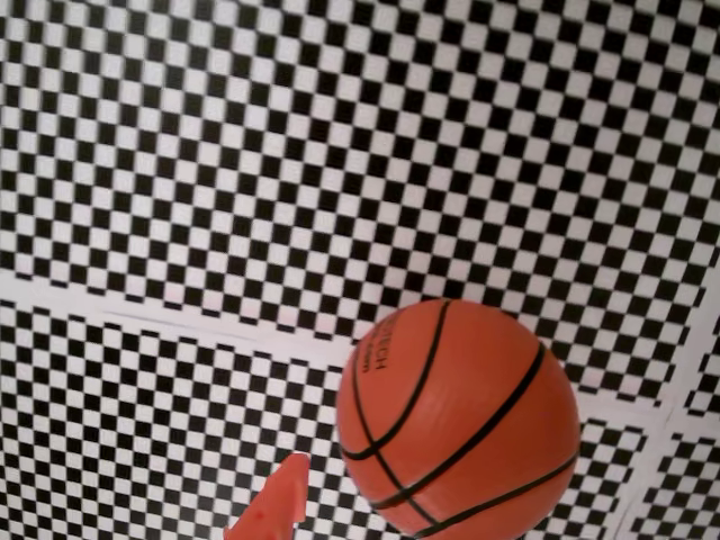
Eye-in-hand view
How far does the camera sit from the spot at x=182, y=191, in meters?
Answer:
about 0.129 meters
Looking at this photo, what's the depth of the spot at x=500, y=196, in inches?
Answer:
about 4.9 inches
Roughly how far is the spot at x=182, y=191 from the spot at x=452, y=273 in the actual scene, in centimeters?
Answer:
about 9.3 centimeters
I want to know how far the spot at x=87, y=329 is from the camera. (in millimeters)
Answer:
about 142 millimeters
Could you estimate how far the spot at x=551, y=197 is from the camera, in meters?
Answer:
about 0.124 meters
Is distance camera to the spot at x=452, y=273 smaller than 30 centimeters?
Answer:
yes
